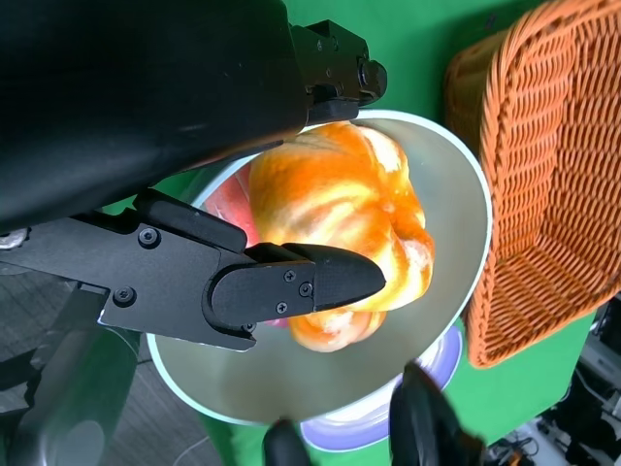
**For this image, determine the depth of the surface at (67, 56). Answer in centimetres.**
About 6.2 cm.

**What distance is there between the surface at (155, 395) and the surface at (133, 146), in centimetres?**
About 142.3 cm.

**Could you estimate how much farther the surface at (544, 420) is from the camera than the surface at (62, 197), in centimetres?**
About 275.4 cm.

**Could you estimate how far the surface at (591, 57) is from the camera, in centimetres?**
About 29.7 cm.

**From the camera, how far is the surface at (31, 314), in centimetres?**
About 96.3 cm.

